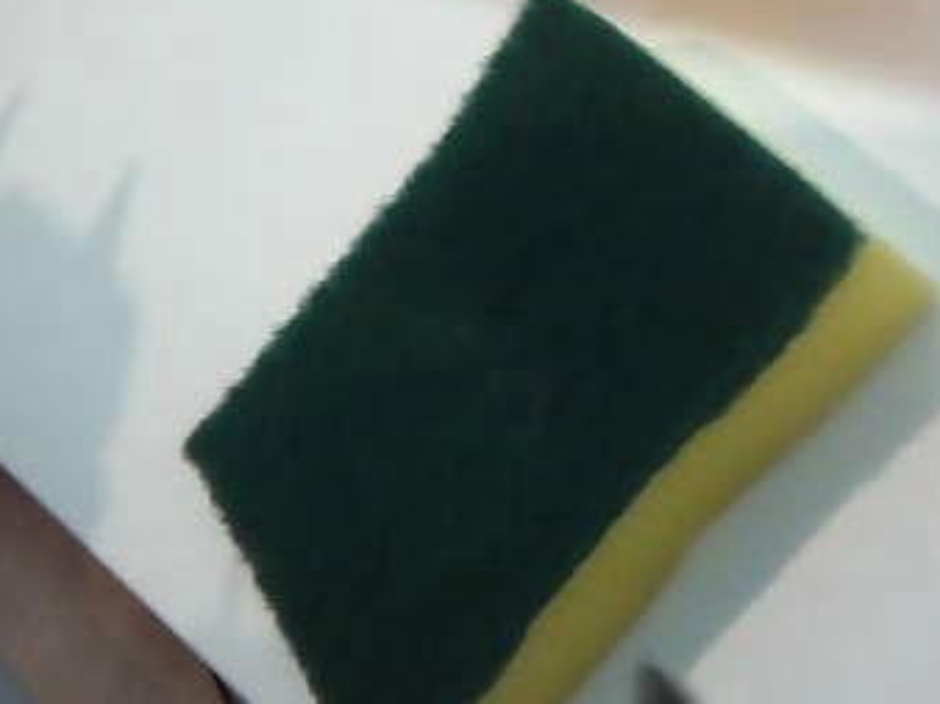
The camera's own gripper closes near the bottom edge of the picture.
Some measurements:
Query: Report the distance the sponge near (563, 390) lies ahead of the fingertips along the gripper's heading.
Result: approx. 73 mm
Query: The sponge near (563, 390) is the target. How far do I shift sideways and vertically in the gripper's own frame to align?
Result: 28 mm to the right, 33 mm down
